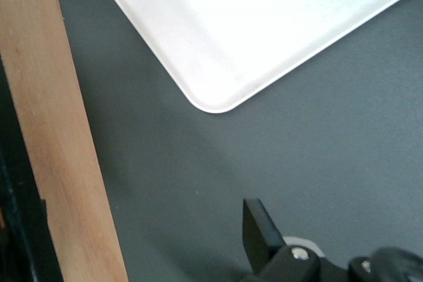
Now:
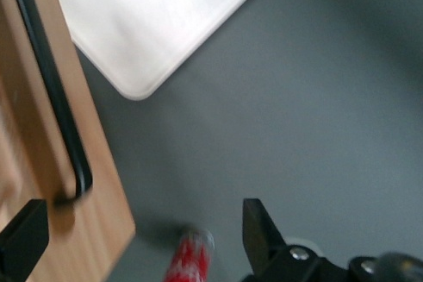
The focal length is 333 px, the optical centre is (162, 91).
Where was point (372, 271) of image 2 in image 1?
on the gripper
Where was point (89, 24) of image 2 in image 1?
[157, 5]
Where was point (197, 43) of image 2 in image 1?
[311, 51]
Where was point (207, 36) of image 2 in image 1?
[327, 44]
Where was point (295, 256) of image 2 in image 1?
on the gripper
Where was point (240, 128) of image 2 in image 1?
[349, 171]
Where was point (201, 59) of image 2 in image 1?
[312, 73]
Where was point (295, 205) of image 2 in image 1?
hidden
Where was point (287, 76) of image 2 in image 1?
out of view
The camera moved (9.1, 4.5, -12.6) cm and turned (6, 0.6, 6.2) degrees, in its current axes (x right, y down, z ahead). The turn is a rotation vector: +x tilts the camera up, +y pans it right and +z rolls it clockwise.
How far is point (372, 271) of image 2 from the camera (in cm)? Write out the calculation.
Same point in image 1: it moves with the camera, so can't triangulate
Depth by eye: about 8.6 cm
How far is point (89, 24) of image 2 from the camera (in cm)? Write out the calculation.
Same point in image 1: (157, 5)
Lens distortion: small
Without the rotation = (157, 5) rotated by (-6, -0.6, -6.2) degrees = (146, 42)
Shift in x = 146 - 89 = 57 px
Pixels from centre = 146 - 162 = -16 px
Depth = (focal length * move right - pixels from centre * move ahead) / shift = (333 * 9.1 - (-16) * (-12.6)) / 57 = (3030.3 - 201.6) / 57 = 2828.7 / 57 = 49.6 cm
